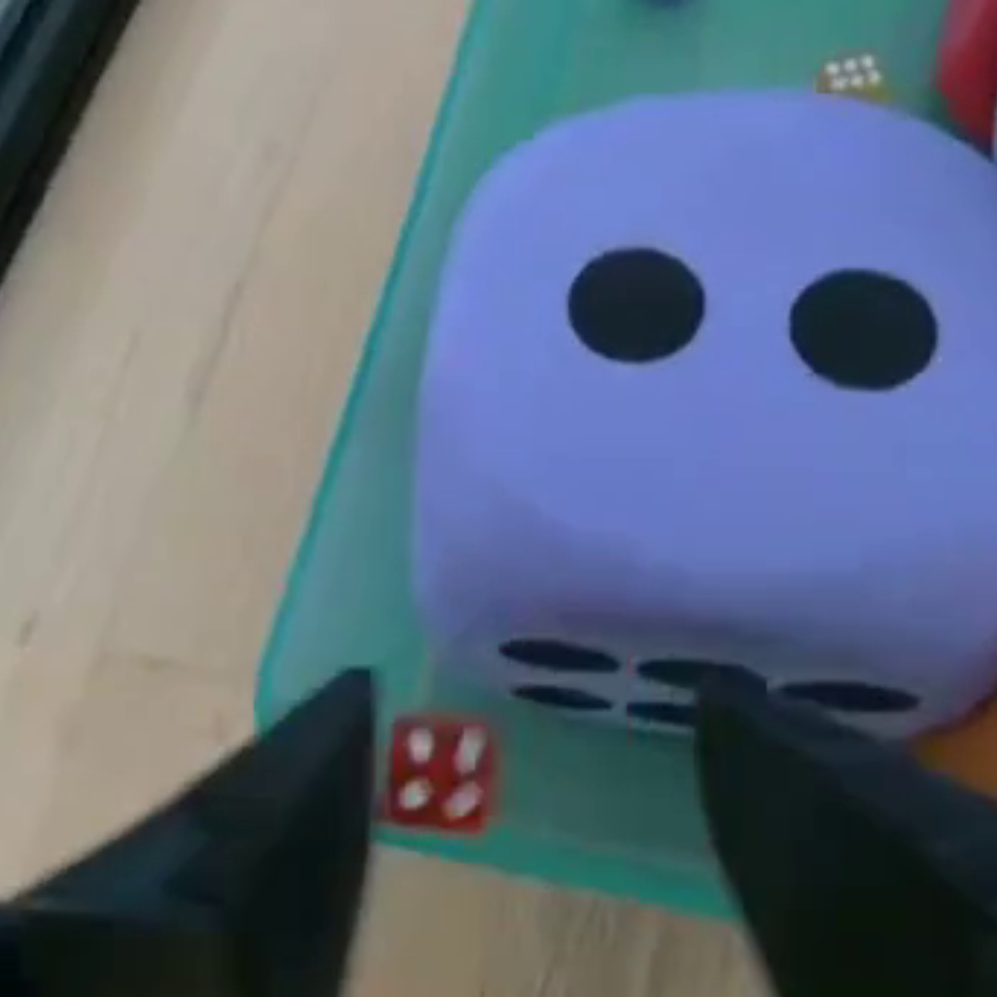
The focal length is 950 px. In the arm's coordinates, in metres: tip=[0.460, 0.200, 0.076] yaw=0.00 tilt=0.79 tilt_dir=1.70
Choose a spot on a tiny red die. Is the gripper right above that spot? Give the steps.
Tiny red die: pixel (441, 771)
Going straight down, the gripper lands at: (553, 794)
Error right in the picture ≈ -0.013 m
Error up in the picture ≈ -0.004 m
Picture right, in the arm's axes = (cos(yaw), sin(yaw)) = (cos(0.00), sin(0.00)) = (1.000, 0.000)
Picture up, in the arm's axes = (-sin(yaw), cos(yaw)) = (0.000, 1.000)
Move = error right × picture right + error up × picture up = -0.013 × (1.000, 0.000) + (-0.004) × (0.000, 1.000) = (-0.013, -0.004) m
Goal = tip + move = (0.460, 0.200) + (-0.013, -0.004) = (0.447, 0.196) m
Length of the move = √((-0.013)² + (-0.004)²) = 0.014 m
Lined up (within 0.02 m)? 0.014 < 0.02, so yes
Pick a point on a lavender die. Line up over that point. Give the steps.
Lavender die: pixel (747, 412)
Going straight down, the gripper lands at: (553, 794)
Error right in the picture ≈ 0.024 m
Error up in the picture ≈ 0.025 m
Picture right, in the arm's axes = (cos(yaw), sin(yaw)) = (cos(0.00), sin(0.00)) = (1.000, 0.000)
Picture up, in the arm's axes = (-sin(yaw), cos(yaw)) = (0.000, 1.000)
Move = error right × picture right + error up × picture up = 0.024 × (1.000, 0.000) + 0.025 × (0.000, 1.000) = (0.024, 0.025) m
Goal = tip + move = (0.460, 0.200) + (0.024, 0.025) = (0.484, 0.225) m
Length of the move = √(0.024² + 0.025²) = 0.035 m
Lined up before the move (within 0.02 m)? 0.035 ≥ 0.02, so no
